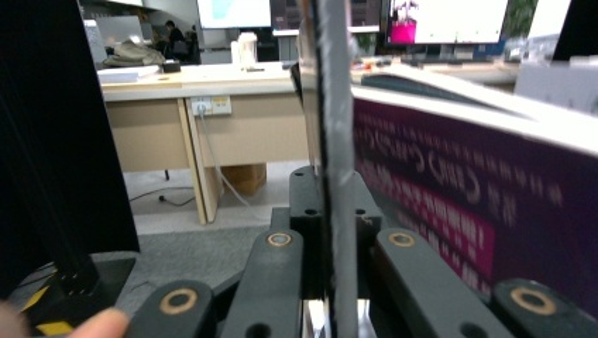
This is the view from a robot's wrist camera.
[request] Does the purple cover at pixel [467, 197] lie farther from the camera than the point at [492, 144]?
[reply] Yes
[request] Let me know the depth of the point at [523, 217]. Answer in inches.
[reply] 3.6 in
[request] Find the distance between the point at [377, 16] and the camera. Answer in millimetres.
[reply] 1640 mm
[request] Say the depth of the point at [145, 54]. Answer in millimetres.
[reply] 1515 mm
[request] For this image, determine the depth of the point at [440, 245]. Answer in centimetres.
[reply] 15.3 cm
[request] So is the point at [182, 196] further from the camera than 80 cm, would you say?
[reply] Yes
